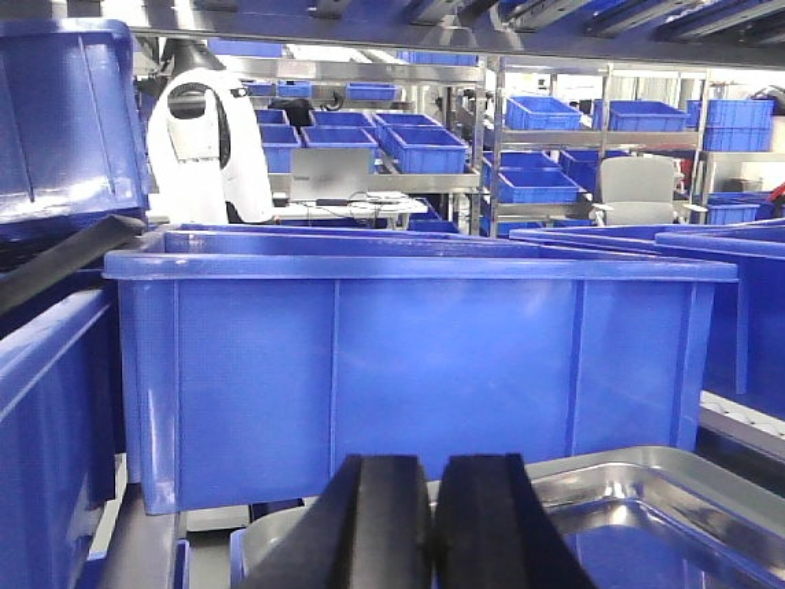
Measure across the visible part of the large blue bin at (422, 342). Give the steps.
Actual span ~ 46.4 cm
Edges: (124, 378), (711, 308)
Span in pixels = sqrt((711 - 124)**2 + (378 - 308)**2) = 591 px
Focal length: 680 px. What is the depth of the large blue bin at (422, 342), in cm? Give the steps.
Distance from the camera = focal length * actual span / span in pixels = 680 * 46.4 / 591 = 53.4 cm
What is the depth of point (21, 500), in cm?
28.6
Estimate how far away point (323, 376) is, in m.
0.48
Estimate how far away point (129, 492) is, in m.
0.46
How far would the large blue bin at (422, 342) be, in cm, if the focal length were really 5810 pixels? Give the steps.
Distance from the camera = focal length * actual span / span in pixels = 5810 * 46.4 / 591 = 456.1 cm
